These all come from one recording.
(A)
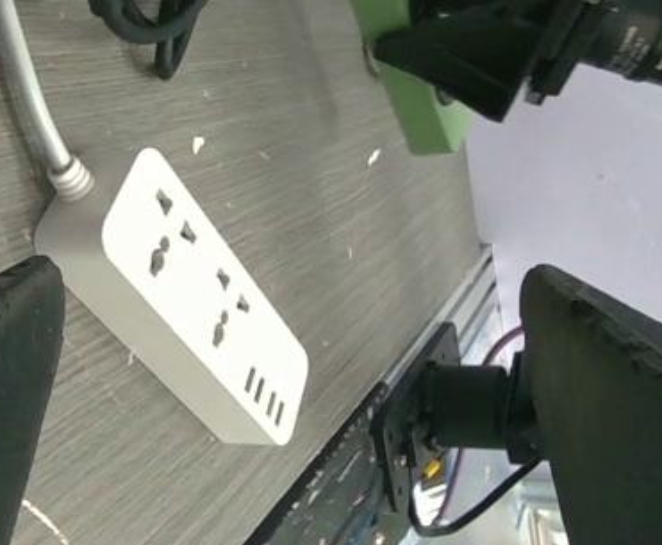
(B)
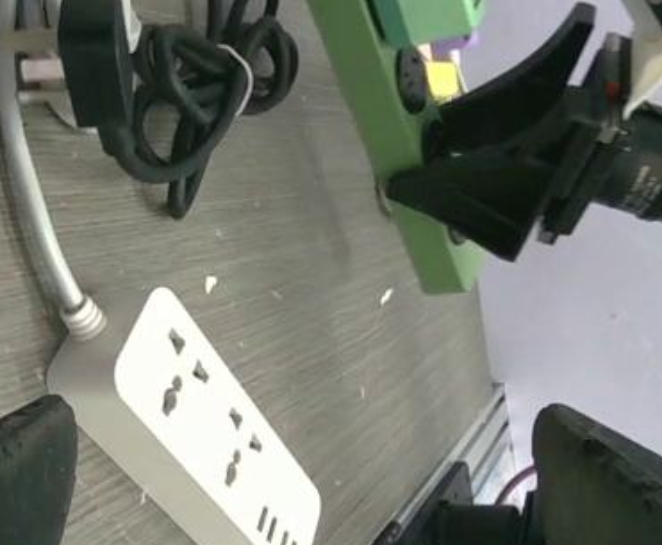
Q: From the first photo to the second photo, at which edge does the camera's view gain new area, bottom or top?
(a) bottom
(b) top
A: (b)
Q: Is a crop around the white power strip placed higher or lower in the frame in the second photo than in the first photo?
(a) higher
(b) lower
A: (b)
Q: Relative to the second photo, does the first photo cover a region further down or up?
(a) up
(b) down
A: (b)
